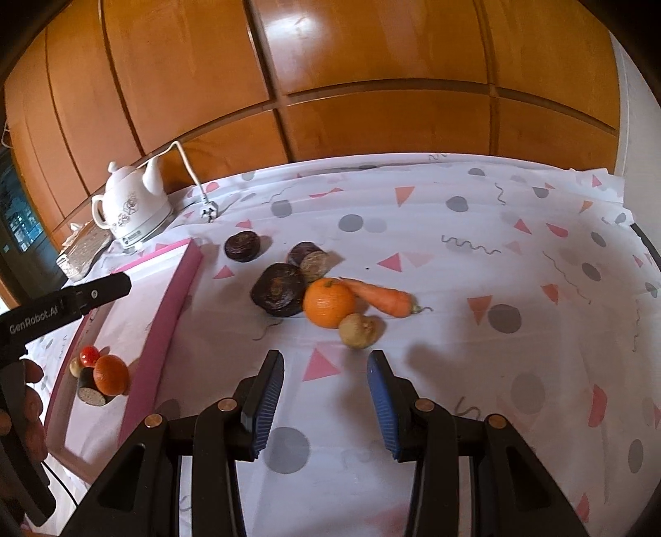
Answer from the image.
Seen from the camera, of the worktop @ (517, 372) and the kettle @ (132, 207) the further one is the kettle.
The spot at pixel (253, 431) is at a depth of 6.8 cm.
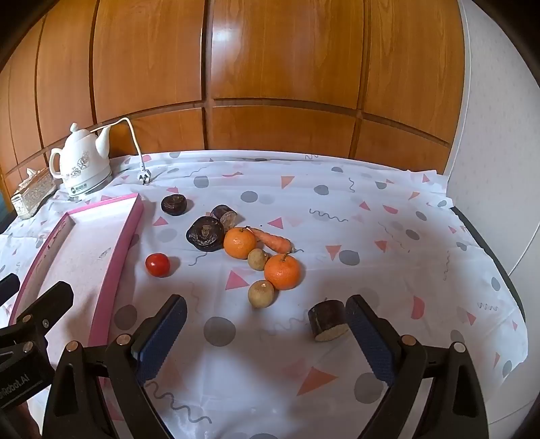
Seen from the camera, of the carrot @ (272, 240) and the red tomato @ (158, 264) the further one is the carrot.
The shallow pink-rimmed box @ (125, 233) is at a depth of 23.7 cm.
